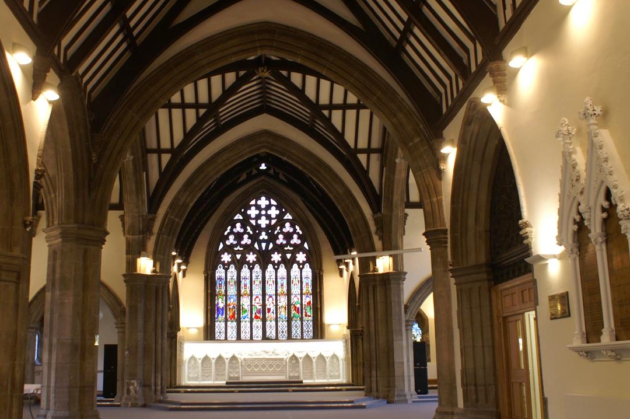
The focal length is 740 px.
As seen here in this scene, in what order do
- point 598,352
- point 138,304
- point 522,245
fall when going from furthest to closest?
point 138,304 → point 522,245 → point 598,352

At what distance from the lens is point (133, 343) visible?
51.7 ft

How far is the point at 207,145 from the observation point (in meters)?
17.3

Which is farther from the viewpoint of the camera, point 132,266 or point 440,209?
point 132,266

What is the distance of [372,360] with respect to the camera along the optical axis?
1691cm

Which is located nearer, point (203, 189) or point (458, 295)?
point (458, 295)

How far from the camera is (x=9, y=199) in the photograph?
7.88 m

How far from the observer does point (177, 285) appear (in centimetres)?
2352

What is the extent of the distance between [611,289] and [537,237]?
168 cm

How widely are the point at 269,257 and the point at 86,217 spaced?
14.6 meters

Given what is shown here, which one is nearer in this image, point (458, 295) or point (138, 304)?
point (458, 295)

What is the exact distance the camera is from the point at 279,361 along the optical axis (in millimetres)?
21450

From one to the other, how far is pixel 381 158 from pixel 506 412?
7.46 meters

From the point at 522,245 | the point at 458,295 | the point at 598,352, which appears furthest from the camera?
the point at 458,295

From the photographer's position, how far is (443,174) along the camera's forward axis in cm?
1121

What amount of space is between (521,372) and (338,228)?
13053mm

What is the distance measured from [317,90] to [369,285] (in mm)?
4599

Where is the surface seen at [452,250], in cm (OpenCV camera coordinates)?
(196, 58, 1062)

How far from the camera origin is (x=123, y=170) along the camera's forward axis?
1537 cm

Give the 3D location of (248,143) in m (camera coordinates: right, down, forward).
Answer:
(-1.62, -1.59, 17.78)

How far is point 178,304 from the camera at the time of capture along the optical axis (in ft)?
77.4

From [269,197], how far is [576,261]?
18.8 m

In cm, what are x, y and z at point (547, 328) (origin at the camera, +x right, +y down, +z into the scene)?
(237, 121, 768)
